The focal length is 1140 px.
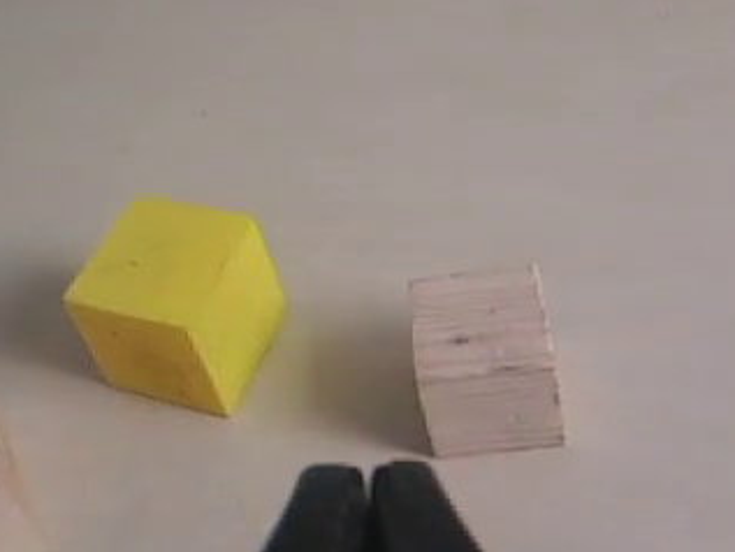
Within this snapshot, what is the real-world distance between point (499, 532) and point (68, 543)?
168 mm

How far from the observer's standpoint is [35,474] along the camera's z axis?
475 mm

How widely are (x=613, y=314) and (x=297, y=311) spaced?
0.14 meters

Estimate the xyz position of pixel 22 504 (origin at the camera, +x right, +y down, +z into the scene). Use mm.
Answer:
(-131, 86, 437)

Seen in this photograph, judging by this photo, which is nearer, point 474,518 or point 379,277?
point 474,518

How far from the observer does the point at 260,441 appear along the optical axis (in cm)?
46.4

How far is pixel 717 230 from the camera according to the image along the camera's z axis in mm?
490

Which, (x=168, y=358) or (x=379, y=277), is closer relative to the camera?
(x=168, y=358)

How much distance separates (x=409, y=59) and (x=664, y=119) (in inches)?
5.57

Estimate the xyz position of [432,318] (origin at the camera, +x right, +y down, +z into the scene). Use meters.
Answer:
(0.024, 0.016, 0.425)

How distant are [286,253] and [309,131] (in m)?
0.08

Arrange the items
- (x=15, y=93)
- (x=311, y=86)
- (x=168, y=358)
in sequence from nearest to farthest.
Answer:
(x=168, y=358) < (x=311, y=86) < (x=15, y=93)

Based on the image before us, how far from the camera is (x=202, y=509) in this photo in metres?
0.45

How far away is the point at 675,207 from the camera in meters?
0.50

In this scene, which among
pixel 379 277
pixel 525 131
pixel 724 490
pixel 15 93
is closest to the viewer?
pixel 724 490

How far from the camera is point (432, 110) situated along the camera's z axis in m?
0.58

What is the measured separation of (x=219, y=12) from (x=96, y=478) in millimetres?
311

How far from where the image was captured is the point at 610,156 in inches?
20.92

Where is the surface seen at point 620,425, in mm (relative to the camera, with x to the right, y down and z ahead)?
(96, 56, 437)

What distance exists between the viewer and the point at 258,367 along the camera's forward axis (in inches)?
19.22

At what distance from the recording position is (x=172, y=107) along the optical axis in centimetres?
61.7

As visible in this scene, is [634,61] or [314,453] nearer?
[314,453]

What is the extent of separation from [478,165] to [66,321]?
0.21 meters
